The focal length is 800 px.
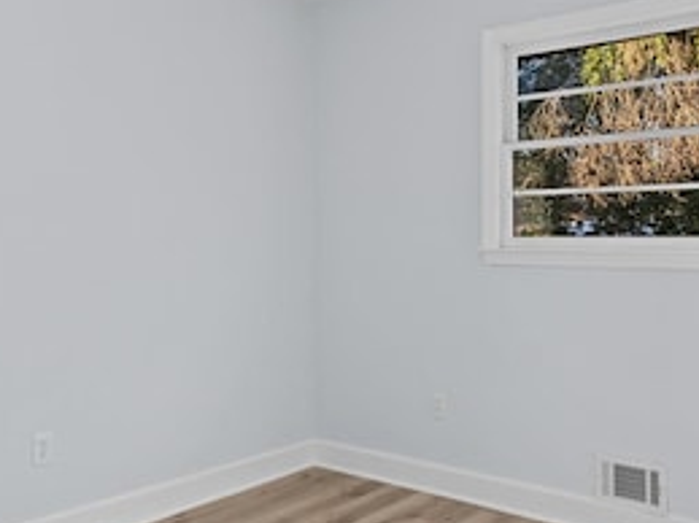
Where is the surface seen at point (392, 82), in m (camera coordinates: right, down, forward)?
(0.24, -0.96, 4.26)

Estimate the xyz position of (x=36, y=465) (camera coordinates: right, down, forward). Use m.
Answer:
(-1.29, 0.84, 3.41)

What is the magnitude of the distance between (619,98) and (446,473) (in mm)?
2002

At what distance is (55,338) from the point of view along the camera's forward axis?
348 centimetres

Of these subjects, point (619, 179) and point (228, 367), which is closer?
point (619, 179)

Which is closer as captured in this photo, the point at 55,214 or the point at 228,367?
the point at 55,214

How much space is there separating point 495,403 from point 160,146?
203 cm

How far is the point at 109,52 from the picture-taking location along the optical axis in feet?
12.0

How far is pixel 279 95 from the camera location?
175 inches

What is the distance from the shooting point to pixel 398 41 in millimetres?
4228

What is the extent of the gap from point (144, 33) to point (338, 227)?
145 cm

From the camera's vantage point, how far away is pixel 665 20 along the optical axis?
3309mm

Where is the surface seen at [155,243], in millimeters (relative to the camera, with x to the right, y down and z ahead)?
(-912, -86, 3853)

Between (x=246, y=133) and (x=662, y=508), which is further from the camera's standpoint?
(x=246, y=133)

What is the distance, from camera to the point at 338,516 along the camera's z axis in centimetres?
377

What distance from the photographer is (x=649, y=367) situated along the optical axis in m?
3.34

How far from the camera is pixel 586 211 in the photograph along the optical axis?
3.62 m

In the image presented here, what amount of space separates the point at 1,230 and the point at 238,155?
4.31 feet

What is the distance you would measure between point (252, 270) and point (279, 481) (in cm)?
114

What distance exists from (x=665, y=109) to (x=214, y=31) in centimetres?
223

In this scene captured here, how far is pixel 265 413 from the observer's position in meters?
4.38
